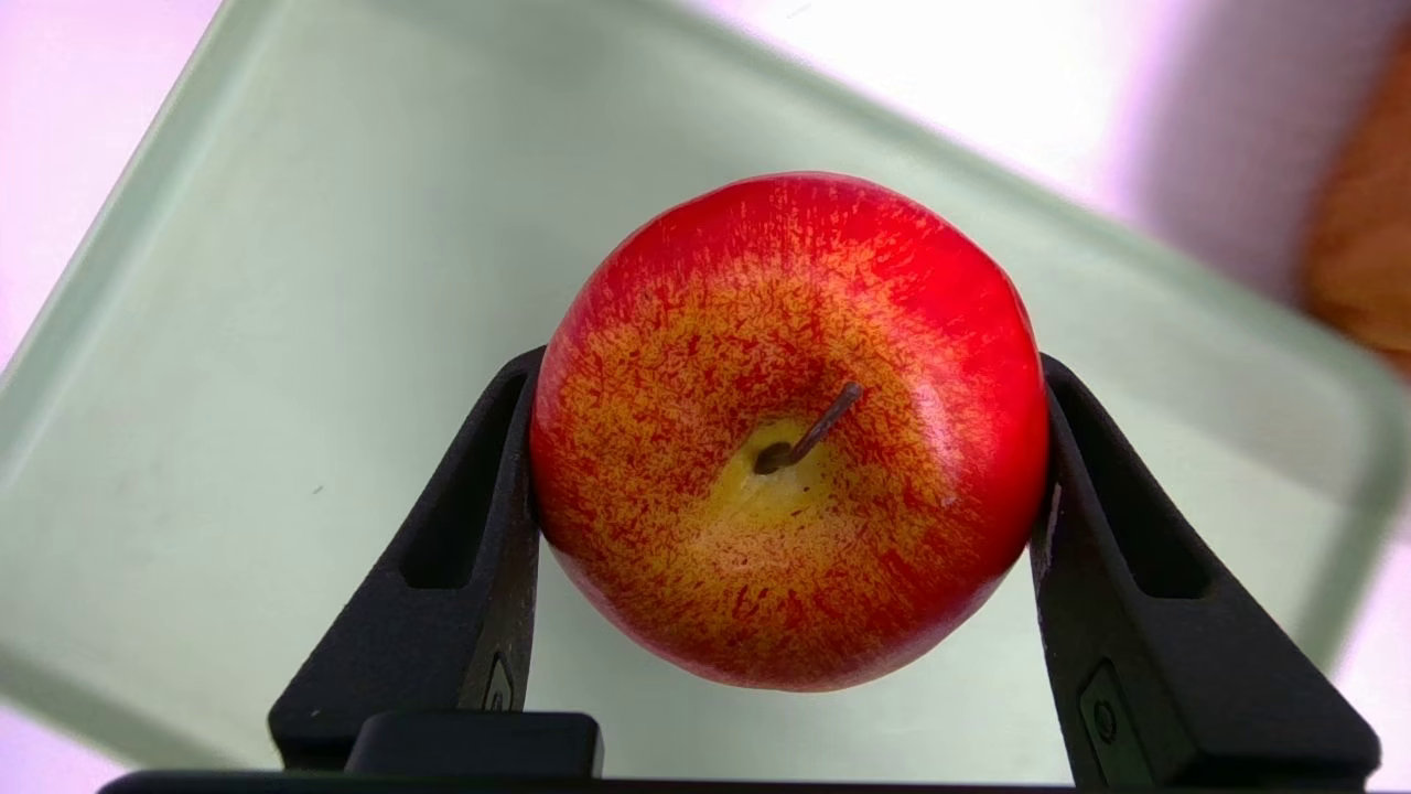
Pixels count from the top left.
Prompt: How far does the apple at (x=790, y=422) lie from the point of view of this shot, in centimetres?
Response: 8.8cm.

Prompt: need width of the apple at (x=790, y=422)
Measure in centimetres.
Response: 6.6cm.

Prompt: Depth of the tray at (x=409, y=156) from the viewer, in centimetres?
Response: 22.4cm.

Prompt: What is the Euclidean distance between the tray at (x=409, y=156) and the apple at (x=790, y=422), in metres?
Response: 0.189m.

